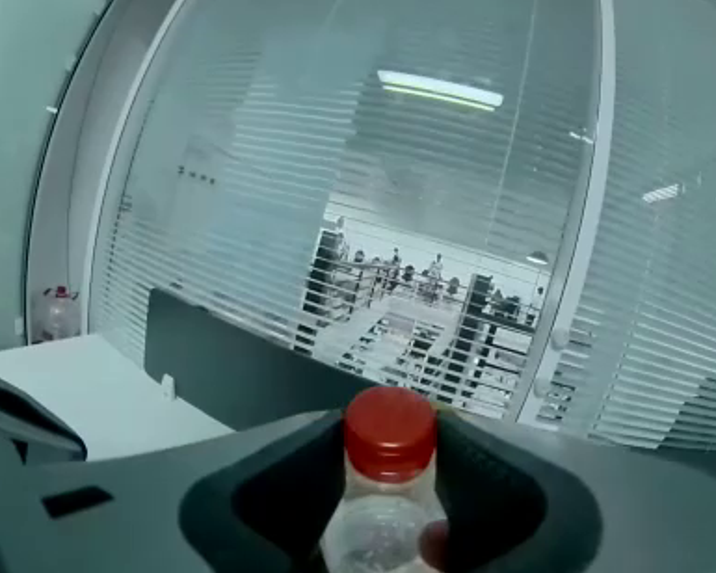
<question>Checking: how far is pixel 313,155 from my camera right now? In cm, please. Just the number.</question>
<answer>57</answer>
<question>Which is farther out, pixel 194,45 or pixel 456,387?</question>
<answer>pixel 194,45</answer>
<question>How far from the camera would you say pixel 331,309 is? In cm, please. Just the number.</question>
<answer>58</answer>
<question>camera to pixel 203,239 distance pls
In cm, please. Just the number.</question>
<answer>66</answer>
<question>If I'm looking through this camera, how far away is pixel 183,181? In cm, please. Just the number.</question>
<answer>67</answer>
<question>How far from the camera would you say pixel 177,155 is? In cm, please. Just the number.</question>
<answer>67</answer>
